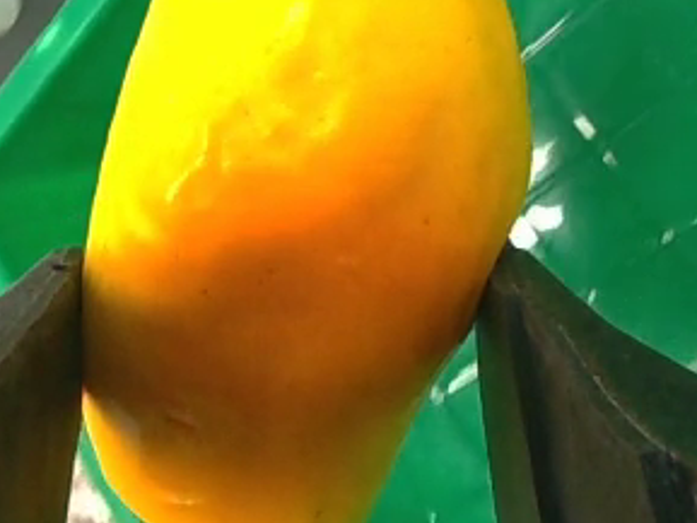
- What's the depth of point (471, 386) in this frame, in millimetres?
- 261 mm
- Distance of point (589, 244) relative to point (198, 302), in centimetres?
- 13.8 cm
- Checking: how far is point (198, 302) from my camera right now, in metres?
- 0.119 m
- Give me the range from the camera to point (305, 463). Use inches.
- 5.3 in
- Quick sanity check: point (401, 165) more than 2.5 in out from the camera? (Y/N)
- Y
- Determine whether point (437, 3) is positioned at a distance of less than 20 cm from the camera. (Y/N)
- Y
